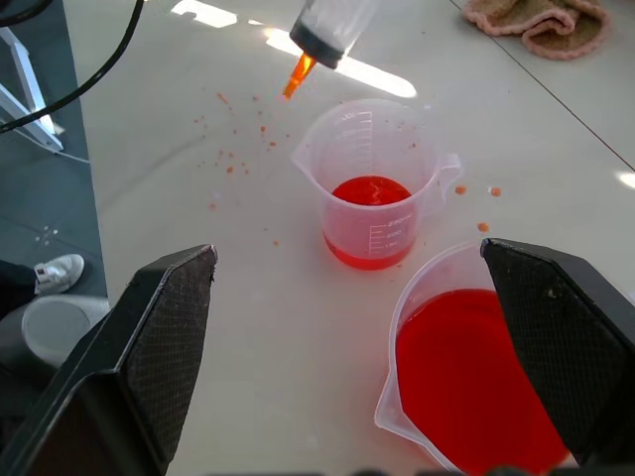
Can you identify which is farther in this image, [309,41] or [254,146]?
[254,146]

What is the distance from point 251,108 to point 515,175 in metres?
0.23

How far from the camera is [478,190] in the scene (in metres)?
0.29

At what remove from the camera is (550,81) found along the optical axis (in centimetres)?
34.0

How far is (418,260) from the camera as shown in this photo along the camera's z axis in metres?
0.27

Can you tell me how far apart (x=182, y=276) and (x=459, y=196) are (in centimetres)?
25.7

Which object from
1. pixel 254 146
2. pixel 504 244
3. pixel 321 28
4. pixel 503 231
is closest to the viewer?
pixel 504 244

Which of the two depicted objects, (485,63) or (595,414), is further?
(485,63)

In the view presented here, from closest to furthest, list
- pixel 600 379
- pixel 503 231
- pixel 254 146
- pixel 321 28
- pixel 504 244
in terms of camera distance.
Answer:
pixel 600 379
pixel 504 244
pixel 321 28
pixel 503 231
pixel 254 146

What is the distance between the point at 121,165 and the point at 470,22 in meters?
0.36

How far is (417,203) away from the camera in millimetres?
212

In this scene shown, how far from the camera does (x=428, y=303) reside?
0.614 ft

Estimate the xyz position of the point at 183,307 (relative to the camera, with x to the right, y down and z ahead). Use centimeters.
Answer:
(-2.6, 1.4, 7.7)

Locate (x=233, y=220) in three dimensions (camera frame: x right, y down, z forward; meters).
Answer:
(-0.061, -0.013, 0.300)

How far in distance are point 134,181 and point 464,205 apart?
0.873 ft

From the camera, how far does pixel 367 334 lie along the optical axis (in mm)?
251

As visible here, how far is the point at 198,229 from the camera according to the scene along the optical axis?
299 millimetres

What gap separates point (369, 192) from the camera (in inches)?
10.42

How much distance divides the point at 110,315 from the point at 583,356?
0.08 meters

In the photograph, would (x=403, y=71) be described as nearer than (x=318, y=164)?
No

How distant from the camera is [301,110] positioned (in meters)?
0.35

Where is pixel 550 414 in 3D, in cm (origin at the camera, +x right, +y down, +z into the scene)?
(4.5, 3.4, 7.4)

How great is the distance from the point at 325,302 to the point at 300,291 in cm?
2.0
